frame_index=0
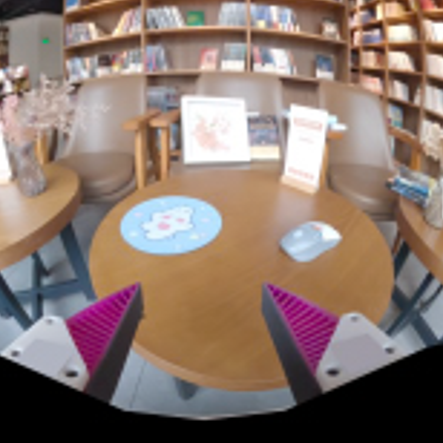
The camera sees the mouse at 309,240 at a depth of 16 inches.
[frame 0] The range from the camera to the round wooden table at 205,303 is 13 inches.
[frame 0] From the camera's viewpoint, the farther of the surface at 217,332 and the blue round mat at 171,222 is the blue round mat at 171,222.
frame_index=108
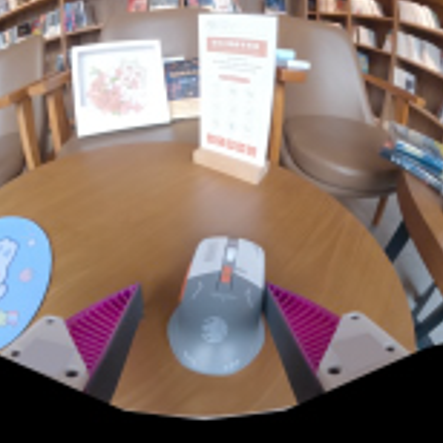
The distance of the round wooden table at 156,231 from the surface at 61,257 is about 4 inches.
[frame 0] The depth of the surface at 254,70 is 68 inches.
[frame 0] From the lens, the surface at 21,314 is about 20 inches away.
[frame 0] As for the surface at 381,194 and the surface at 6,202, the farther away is the surface at 381,194.
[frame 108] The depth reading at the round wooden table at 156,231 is 10 inches.
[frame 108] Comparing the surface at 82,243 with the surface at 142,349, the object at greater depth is the surface at 82,243.
